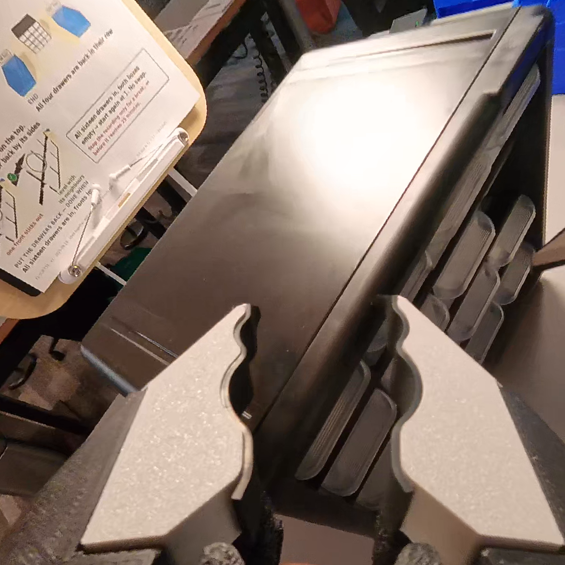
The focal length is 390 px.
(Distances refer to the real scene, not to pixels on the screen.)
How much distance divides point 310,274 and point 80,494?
120 millimetres

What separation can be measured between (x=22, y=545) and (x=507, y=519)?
0.08 m

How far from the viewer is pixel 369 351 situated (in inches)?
6.38

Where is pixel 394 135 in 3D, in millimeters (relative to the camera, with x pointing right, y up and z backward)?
(55, 67, -196)

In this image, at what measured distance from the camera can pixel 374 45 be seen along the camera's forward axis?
0.848 feet

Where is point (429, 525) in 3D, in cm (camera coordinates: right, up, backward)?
(2.5, -4.2, -5.9)

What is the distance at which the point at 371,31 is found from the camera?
2.42m

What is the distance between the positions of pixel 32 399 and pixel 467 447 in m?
2.81

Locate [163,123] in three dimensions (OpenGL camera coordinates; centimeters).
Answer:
(-12.8, 16.9, -48.8)

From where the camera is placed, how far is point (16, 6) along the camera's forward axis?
416 millimetres

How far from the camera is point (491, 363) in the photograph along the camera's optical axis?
0.996ft

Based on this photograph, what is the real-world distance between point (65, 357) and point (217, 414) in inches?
106.17

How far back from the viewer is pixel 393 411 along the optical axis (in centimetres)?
19.1

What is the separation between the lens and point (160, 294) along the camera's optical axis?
0.22m

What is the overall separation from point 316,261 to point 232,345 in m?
0.07

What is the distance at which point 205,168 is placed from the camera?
2924mm

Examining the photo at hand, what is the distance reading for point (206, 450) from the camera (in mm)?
75
